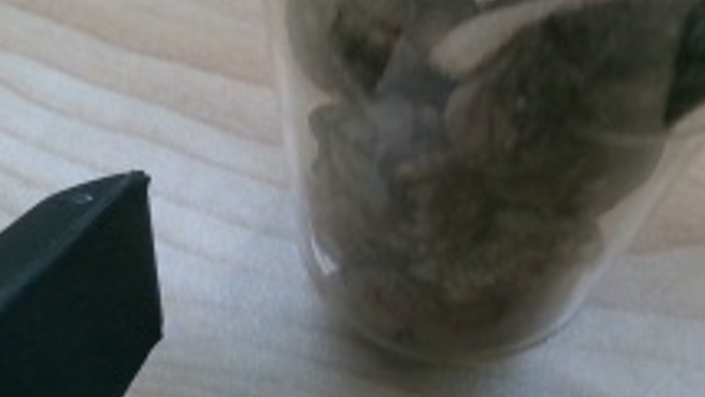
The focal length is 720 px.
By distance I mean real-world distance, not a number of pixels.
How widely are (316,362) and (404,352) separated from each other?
16mm

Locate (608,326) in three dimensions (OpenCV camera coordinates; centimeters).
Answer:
(5.0, 2.5, 13.7)

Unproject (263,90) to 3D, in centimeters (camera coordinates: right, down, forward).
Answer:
(-2.0, -2.5, 16.4)

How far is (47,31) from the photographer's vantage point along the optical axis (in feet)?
0.567

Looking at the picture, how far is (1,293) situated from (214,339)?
0.074 meters

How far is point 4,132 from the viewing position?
0.159m

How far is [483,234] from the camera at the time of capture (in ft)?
0.283

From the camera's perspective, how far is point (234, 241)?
146 millimetres

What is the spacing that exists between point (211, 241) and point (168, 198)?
0.014 metres

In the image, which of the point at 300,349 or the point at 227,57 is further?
the point at 227,57

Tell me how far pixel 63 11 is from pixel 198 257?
7.6 centimetres

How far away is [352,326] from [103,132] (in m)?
0.070

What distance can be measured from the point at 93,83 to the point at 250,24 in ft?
0.126

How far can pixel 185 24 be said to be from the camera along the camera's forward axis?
174mm

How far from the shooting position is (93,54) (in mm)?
169

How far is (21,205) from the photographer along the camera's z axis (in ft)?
0.494

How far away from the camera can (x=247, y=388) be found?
0.132 metres

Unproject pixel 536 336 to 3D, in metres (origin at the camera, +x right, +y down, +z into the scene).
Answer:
(0.034, 0.025, 0.131)

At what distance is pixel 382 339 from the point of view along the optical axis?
13.3 cm
